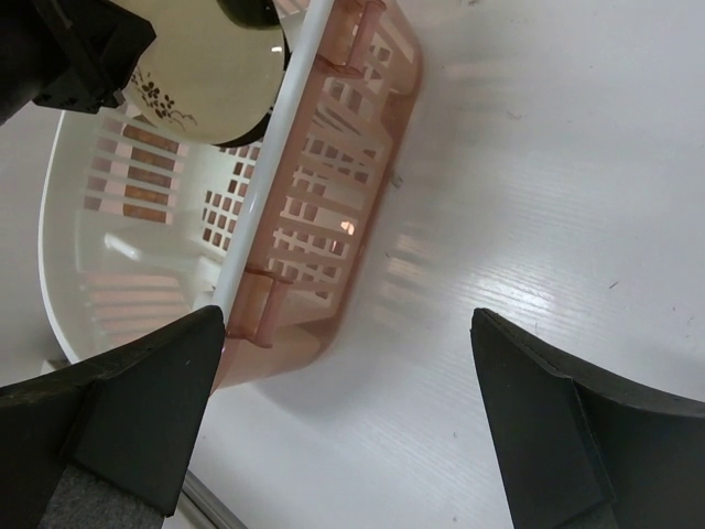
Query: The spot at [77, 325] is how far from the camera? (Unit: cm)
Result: Approximately 39.0 cm
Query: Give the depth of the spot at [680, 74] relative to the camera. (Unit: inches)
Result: Approximately 11.3 in
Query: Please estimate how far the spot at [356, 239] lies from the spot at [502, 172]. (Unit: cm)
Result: Approximately 13.4 cm
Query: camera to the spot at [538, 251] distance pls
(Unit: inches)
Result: Approximately 12.7 in
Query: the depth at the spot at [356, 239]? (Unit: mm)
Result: Approximately 384 mm
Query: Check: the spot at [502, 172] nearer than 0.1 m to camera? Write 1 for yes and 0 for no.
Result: 0
